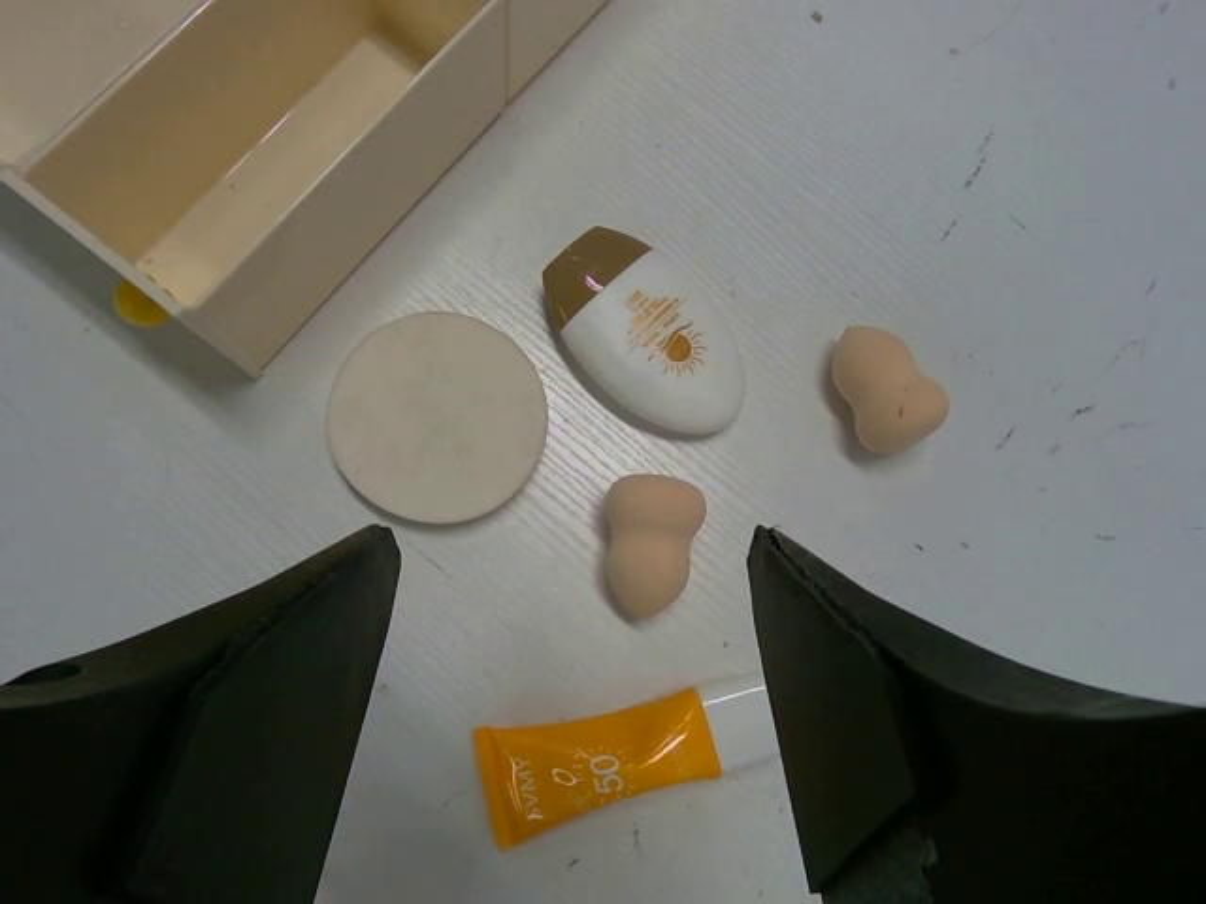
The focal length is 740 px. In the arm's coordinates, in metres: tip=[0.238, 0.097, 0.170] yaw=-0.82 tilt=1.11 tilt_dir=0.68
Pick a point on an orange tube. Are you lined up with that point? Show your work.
Orange tube: at (594, 780)
Going straight down, the gripper lands at: (539, 584)
Gap right in the picture: about 0.022 m
Gap up in the picture: about -0.072 m
Picture right, in the arm's axes = (cos(yaw), sin(yaw)) = (cos(-0.82), sin(-0.82)) = (0.682, -0.731)
Picture up, in the arm's axes = (-sin(yaw), cos(yaw)) = (0.731, 0.682)
Move = gap right * picture right + gap up * picture up = 0.022 * (0.682, -0.731) + (-0.072) * (0.731, 0.682) = (-0.038, -0.065) m
Goal = tip + move = (0.238, 0.097) + (-0.038, -0.065) = (0.200, 0.032) m
Distance to move = sqrt((-0.038)^2 + (-0.065)^2) = 0.075 m
Lined up (within 0.02 m)? 0.075 >= 0.02, so no
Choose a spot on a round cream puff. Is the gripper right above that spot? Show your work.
Round cream puff: at (438, 417)
Going straight down, the gripper lands at: (539, 584)
Gap right in the picture: about -0.043 m
Gap up in the picture: about 0.066 m
Picture right, in the arm's axes = (cos(yaw), sin(yaw)) = (cos(-0.82), sin(-0.82)) = (0.682, -0.731)
Picture up, in the arm's axes = (-sin(yaw), cos(yaw)) = (0.731, 0.682)
Move = gap right * picture right + gap up * picture up = -0.043 * (0.682, -0.731) + 0.066 * (0.731, 0.682) = (0.019, 0.076) m
Goal = tip + move = (0.238, 0.097) + (0.019, 0.076) = (0.257, 0.173) m
Distance to move = sqrt(0.019^2 + 0.076^2) = 0.078 m
Lined up (within 0.02 m)? 0.078 >= 0.02, so no
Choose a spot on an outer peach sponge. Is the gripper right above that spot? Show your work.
Outer peach sponge: at (886, 390)
Going straight down, the gripper lands at: (539, 584)
Gap right in the picture: about 0.139 m
Gap up in the picture: about 0.078 m
Picture right, in the arm's axes = (cos(yaw), sin(yaw)) = (cos(-0.82), sin(-0.82)) = (0.682, -0.731)
Picture up, in the arm's axes = (-sin(yaw), cos(yaw)) = (0.731, 0.682)
Move = gap right * picture right + gap up * picture up = 0.139 * (0.682, -0.731) + 0.078 * (0.731, 0.682) = (0.152, -0.048) m
Goal = tip + move = (0.238, 0.097) + (0.152, -0.048) = (0.390, 0.049) m
Distance to move = sqrt(0.152^2 + (-0.048)^2) = 0.159 m
Lined up (within 0.02 m)? 0.159 >= 0.02, so no
